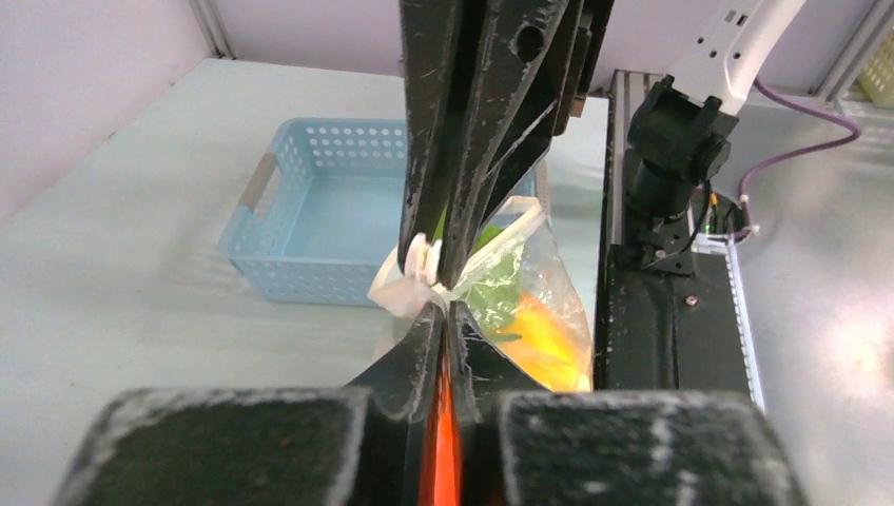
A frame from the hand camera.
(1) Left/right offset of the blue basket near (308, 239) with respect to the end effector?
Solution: 15.8cm left
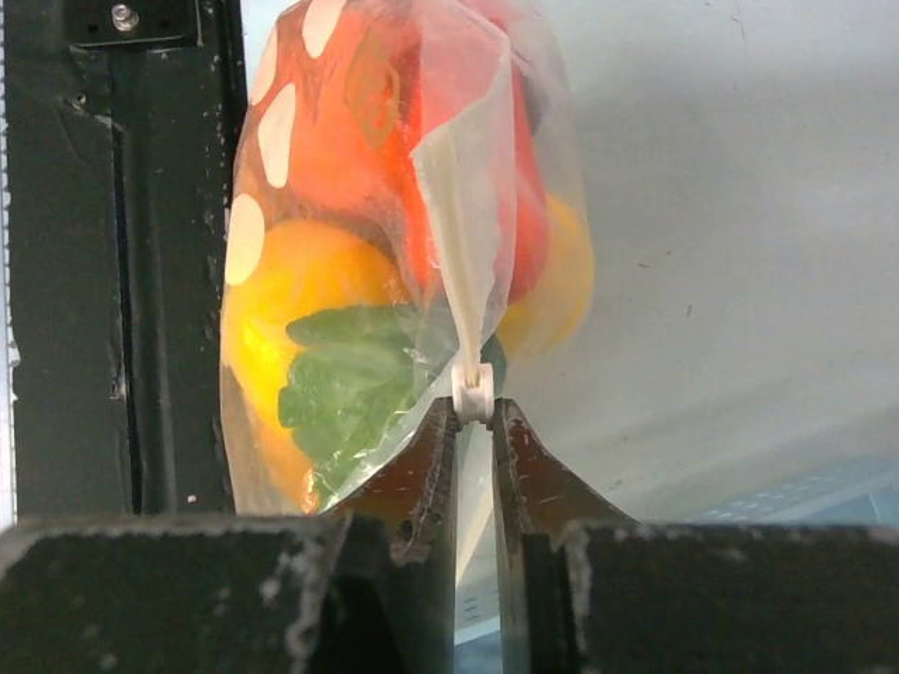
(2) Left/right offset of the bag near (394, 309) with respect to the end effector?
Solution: 2.5cm left
